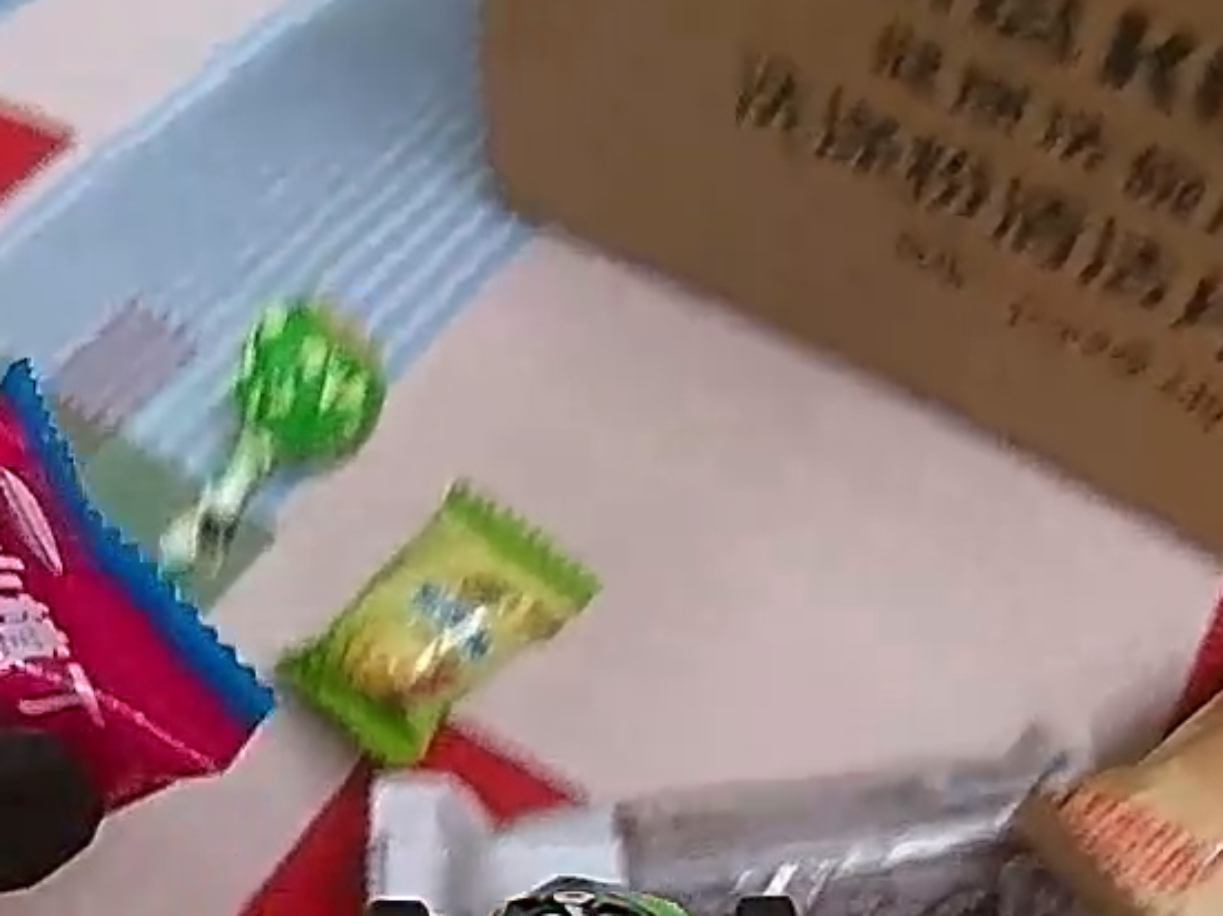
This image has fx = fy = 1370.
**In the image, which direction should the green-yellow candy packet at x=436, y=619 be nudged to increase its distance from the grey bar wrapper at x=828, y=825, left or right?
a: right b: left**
b

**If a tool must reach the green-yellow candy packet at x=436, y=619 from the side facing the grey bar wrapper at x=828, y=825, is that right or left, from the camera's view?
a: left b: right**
b

